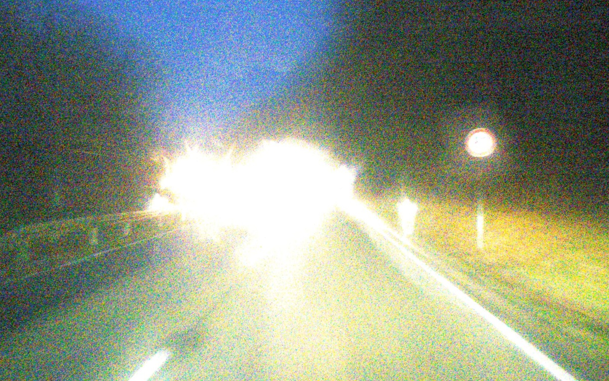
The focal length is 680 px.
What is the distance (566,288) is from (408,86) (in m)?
7.06

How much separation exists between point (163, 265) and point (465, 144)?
6.83 metres

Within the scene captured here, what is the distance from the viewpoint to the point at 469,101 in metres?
14.6

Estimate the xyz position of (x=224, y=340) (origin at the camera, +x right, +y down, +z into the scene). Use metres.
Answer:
(-0.79, 1.41, 6.75)

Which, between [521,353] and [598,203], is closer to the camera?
[521,353]

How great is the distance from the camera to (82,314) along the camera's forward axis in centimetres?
801

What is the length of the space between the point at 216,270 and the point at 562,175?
903 cm

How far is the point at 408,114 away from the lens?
1479cm

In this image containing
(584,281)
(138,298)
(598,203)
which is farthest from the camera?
(598,203)

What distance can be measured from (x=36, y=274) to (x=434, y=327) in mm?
7917

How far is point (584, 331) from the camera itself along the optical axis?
6.42 m

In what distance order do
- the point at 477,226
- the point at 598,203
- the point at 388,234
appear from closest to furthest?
the point at 598,203 → the point at 477,226 → the point at 388,234

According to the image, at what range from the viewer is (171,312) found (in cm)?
830

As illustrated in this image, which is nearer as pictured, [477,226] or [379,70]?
[477,226]

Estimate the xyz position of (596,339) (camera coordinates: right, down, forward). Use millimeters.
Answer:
(2747, 1335, 6235)

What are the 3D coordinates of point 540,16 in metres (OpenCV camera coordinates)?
(5.02, -3.53, 14.15)

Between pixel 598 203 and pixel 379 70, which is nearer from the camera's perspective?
pixel 598 203

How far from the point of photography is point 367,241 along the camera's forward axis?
19.0 meters

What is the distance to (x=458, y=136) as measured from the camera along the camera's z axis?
14.7 metres

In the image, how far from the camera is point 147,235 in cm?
2131

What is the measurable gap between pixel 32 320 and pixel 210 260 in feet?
22.0

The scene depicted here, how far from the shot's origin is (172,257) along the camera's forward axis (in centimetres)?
1479

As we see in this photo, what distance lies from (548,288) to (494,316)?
1477 mm
